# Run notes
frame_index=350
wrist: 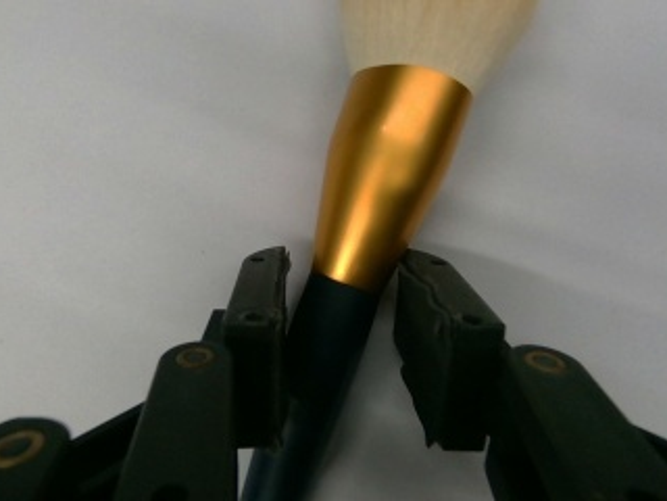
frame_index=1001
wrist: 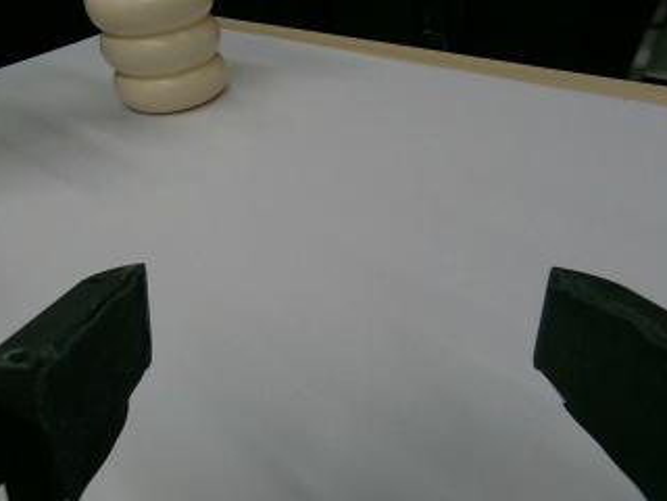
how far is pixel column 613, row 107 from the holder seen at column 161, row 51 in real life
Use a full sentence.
The real-world distance between the holder seen at column 161, row 51 and pixel column 613, row 107 is approximately 348mm.

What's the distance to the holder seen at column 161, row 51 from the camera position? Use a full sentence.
The camera is separated from the holder seen at column 161, row 51 by 345mm.

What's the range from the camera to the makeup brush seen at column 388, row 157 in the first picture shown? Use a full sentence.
Along the camera's viewing axis, the makeup brush seen at column 388, row 157 in the first picture shown is 80mm out.

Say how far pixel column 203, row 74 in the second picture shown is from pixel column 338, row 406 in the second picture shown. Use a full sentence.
As the crow flies, pixel column 203, row 74 in the second picture shown to pixel column 338, row 406 in the second picture shown is 315mm.

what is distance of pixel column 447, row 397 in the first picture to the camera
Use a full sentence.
The depth of pixel column 447, row 397 in the first picture is 71mm.

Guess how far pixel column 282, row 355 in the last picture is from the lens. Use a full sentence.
Looking through the camera, pixel column 282, row 355 in the last picture is about 194mm away.

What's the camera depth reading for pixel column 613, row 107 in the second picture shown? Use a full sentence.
The camera depth at pixel column 613, row 107 in the second picture shown is 356mm.

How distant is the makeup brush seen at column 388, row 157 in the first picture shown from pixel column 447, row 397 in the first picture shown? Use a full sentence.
In the real scene, pixel column 447, row 397 in the first picture shown and the makeup brush seen at column 388, row 157 in the first picture shown are separated by 41mm, point to point.

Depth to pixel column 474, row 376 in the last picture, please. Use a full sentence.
Pixel column 474, row 376 in the last picture appears at a camera distance of 185mm.

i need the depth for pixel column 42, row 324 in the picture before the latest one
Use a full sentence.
Pixel column 42, row 324 in the picture before the latest one sits 109mm from the camera.

